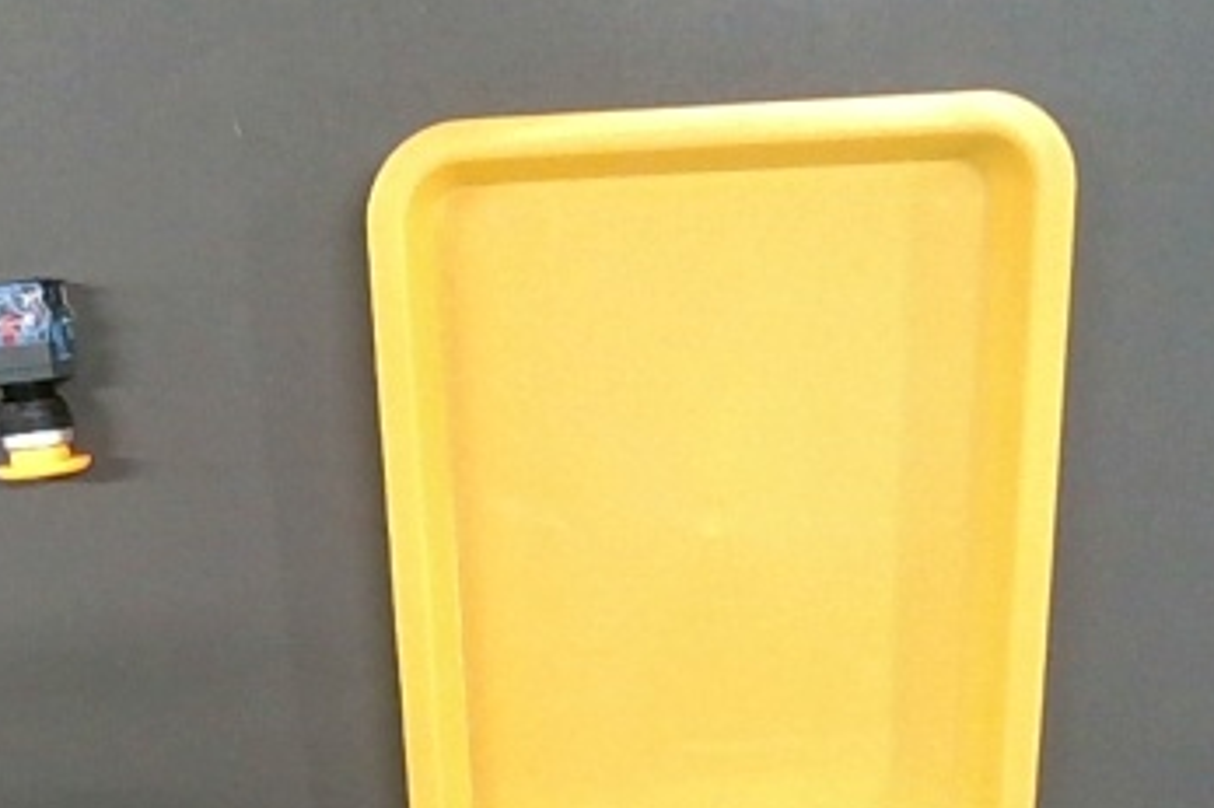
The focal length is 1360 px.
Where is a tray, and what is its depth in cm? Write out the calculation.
Pixel: (711, 501)
Opposite edges: (387, 525), (1058, 494)
Span in pixels = sqrt((1058 - 387)^2 + (525 - 494)^2) = 672 px
Real span ≈ 26.6 cm
Distance = focal length * real span / span in pixels = 1360 * 26.6 / 672 = 53.8 cm
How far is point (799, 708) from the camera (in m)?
0.591
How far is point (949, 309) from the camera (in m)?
0.540
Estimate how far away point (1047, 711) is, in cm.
58.8
